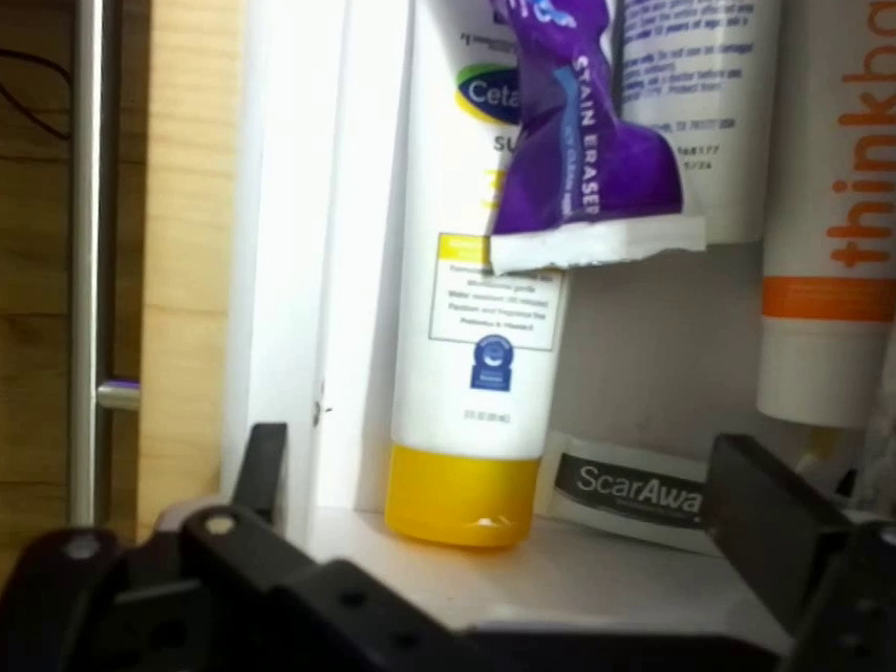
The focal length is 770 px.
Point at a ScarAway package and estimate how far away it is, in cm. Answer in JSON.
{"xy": [624, 490], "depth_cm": 22.8}
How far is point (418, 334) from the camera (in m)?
0.21
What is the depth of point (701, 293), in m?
0.21
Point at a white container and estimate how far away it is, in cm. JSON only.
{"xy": [699, 30], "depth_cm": 17.5}
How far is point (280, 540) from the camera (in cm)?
11.0
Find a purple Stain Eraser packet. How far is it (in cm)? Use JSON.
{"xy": [596, 198], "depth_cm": 18.1}
